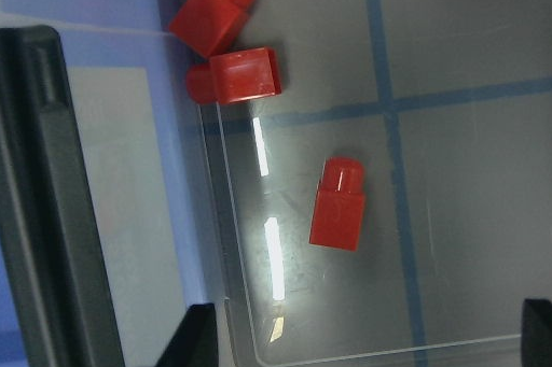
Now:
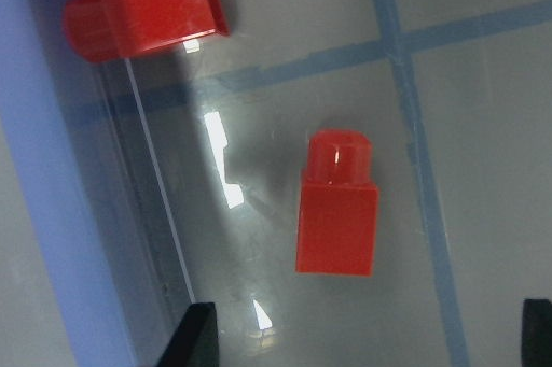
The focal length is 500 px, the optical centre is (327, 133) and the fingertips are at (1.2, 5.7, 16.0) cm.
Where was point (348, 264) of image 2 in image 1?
[343, 242]
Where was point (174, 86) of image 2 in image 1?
[243, 120]
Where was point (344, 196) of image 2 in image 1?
[344, 200]
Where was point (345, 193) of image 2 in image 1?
[345, 198]
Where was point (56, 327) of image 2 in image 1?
[172, 256]
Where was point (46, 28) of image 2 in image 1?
[176, 83]
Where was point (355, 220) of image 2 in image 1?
[349, 215]
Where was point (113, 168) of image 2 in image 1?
[201, 167]
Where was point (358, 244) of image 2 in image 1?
[350, 231]
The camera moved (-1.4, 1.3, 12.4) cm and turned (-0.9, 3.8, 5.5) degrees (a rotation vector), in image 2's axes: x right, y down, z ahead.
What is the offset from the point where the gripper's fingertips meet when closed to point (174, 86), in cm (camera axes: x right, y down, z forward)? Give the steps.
Same point in image 1: (243, 120)
Lens distortion: small
Corrected for the turn = (243, 120) rotated by (0.9, -3.8, -5.5) degrees = (207, 122)
Shift in y = 122 − 86 = 36 px
Pixels from centre = 122 − 133 = -11 px
Depth = (focal length × move down − pixels from centre × move ahead) ÷ shift = (500 × 1.3 − (-11) × 12.4) ÷ 36 = (650 − (-136.4)) ÷ 36 = 786.4 ÷ 36 = 21.8 cm
Right of the camera = (x − centre x) × depth ÷ focal length = (174 − 327) × 21.8 ÷ 500 = -6.7 cm
Down from the camera = (y − centre y) × depth ÷ focal length = (86 − 133) × 21.8 ÷ 500 = -2.0 cm
From the fingertips = (right, down, depth) − fingertips = (-6.7, -2.0, 21.8) − (1.2, 5.7, 16.0) = (-7.9, -7.7, 5.8) cm
Would closing now pinch that exact spot? no
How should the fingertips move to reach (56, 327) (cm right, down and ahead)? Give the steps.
Same point in image 1: (172, 256)
Lens distortion: small
Corrected for the turn = (172, 256) rotated by (0.9, -3.8, -5.5) degrees = (148, 266)
Shift in x = 148 − 56 = 92 px
Pixels from centre = 148 − 327 = -179 px
Depth = (focal length × move right − pixels from centre × move ahead) ÷ shift = (500 × (-1.4) − (-179) × 12.4) ÷ 92 = (-700 − (-2219.6)) ÷ 92 = 1519.6 ÷ 92 = 16.5 cm
Right of the camera = (x − centre x) × depth ÷ focal length = (56 − 327) × 16.5 ÷ 500 = -8.9 cm
Down from the camera = (y − centre y) × depth ÷ focal length = (327 − 133) × 16.5 ÷ 500 = 6.4 cm
From the fingertips = (right, down, depth) − fingertips = (-8.9, 6.4, 16.5) − (1.2, 5.7, 16.0) = (-10.1, 0.7, 0.5) cm
Would closing now pinch that exact spot? no
